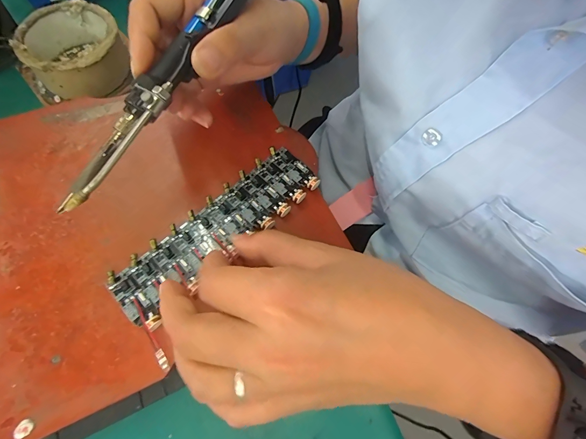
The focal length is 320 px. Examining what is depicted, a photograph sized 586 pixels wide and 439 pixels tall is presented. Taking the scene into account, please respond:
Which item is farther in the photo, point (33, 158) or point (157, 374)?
point (33, 158)

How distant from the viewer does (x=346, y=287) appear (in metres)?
0.14

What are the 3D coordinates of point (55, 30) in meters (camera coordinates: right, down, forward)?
(-0.236, -0.188, 0.286)

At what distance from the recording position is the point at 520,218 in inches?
7.18

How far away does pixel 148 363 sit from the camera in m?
0.19

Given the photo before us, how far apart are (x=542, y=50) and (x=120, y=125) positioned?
0.23 m

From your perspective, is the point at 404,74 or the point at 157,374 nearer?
the point at 157,374

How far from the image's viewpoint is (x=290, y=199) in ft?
0.77

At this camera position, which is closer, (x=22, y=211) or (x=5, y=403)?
(x=5, y=403)

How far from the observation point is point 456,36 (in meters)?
0.20

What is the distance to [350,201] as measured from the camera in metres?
0.34

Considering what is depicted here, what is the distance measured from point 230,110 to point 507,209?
0.20 meters

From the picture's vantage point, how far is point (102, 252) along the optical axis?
0.677 feet

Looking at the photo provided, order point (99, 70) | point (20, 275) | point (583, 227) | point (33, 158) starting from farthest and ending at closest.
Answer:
point (99, 70) > point (33, 158) > point (20, 275) > point (583, 227)

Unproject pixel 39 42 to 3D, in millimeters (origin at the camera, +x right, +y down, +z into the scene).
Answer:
(-248, -173, 281)

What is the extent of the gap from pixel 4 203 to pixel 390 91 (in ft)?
0.94

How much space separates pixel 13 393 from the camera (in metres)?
0.17

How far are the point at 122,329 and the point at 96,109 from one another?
0.578 ft

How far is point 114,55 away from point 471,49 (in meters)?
0.29

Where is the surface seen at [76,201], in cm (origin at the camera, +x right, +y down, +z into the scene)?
(-11.6, -1.0, 16.2)

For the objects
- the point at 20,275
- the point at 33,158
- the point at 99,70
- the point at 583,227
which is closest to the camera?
the point at 583,227

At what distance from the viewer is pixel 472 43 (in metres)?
0.19
